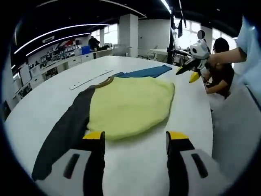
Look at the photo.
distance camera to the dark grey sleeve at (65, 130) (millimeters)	161
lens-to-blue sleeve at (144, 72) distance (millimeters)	480
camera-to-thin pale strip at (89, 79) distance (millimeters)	411
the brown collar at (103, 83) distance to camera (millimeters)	355
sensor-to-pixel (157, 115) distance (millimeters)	196
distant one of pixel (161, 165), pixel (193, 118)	pixel (193, 118)
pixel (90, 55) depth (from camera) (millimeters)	1961
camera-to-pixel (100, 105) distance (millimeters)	241
